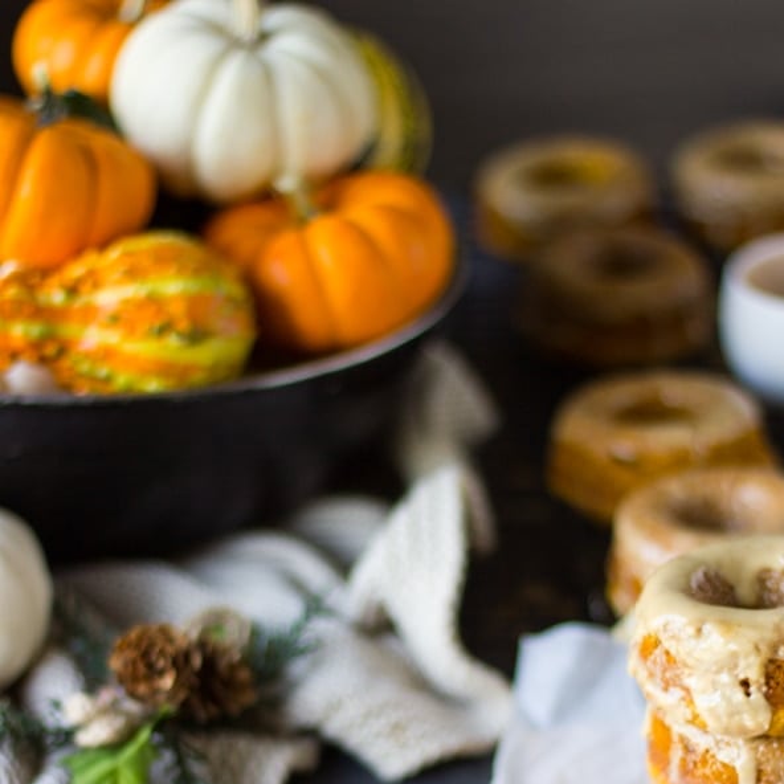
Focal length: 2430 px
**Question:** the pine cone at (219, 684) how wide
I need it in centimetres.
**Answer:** ~2.6cm

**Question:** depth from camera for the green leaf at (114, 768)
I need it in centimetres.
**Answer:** ~74.4cm

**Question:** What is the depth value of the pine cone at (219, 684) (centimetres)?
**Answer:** ~76.9cm

